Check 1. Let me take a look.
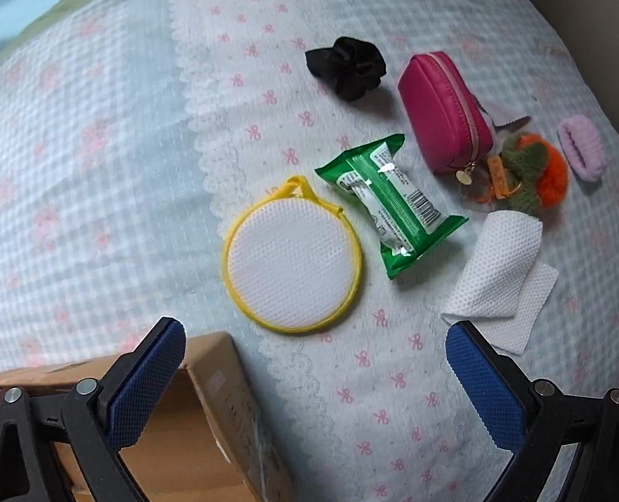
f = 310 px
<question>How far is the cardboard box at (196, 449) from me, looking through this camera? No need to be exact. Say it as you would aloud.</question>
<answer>twenty-three centimetres</answer>
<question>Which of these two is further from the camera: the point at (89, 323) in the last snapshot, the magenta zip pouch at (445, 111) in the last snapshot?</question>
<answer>the point at (89, 323) in the last snapshot</answer>
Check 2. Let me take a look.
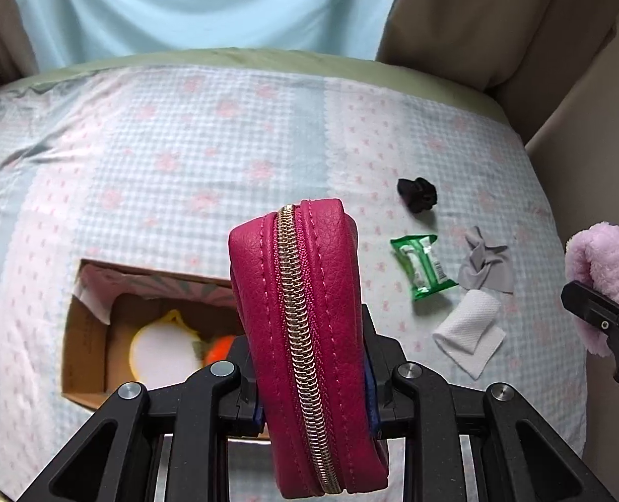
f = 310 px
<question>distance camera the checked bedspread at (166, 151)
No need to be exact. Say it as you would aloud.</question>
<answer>forty-nine centimetres</answer>
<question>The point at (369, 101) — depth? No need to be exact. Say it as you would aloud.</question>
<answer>fifty-nine centimetres</answer>
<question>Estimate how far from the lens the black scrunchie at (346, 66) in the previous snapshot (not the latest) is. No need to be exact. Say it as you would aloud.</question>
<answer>twenty-three centimetres</answer>
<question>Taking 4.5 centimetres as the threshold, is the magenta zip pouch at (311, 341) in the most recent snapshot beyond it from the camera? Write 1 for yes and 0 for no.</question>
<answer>1</answer>
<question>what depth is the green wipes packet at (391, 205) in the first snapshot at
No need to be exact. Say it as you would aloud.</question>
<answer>twenty-two centimetres</answer>
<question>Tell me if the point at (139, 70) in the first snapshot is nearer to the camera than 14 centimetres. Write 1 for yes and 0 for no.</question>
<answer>0</answer>
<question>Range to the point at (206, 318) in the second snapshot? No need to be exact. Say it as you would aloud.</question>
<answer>thirty-nine centimetres</answer>
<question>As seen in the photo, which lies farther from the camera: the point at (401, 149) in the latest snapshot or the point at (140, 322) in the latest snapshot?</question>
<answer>the point at (401, 149) in the latest snapshot</answer>
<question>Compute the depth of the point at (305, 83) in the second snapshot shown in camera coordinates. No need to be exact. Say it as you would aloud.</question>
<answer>fifty-nine centimetres</answer>
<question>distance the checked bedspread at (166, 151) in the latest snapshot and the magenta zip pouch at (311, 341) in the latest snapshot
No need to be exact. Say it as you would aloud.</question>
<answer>fifty-two centimetres</answer>
